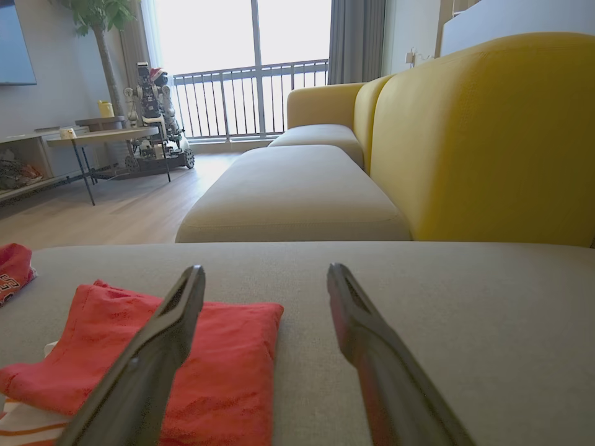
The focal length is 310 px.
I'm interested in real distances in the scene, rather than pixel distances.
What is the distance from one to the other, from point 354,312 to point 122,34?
4608 millimetres

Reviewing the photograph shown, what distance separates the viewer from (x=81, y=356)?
22.5cm

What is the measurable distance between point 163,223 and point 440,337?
168.3 cm

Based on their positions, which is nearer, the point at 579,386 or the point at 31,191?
the point at 579,386

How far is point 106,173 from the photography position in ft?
9.282

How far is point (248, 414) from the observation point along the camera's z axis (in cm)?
19.4

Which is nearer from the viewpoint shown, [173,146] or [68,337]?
[68,337]

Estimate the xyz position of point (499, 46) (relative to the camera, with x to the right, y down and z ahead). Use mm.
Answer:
(348, -306, 582)

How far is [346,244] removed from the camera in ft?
1.648

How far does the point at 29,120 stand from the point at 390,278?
329.4cm

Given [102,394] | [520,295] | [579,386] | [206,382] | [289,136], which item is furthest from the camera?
[289,136]

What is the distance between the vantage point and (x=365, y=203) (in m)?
0.788

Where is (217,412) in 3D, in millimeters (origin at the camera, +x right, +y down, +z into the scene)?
(-53, 127, 190)

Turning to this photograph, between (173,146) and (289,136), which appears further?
(173,146)

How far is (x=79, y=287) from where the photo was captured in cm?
28.6

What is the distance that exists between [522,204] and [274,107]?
382.3 centimetres

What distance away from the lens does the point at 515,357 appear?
27.0cm

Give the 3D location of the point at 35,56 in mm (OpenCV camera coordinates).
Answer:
(-2286, -1479, 2466)

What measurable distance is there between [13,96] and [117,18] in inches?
53.80

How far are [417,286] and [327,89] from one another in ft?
9.165

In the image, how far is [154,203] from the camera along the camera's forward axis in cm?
208.9

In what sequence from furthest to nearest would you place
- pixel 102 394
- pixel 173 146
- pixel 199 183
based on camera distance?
pixel 173 146, pixel 199 183, pixel 102 394

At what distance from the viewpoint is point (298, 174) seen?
1065 millimetres
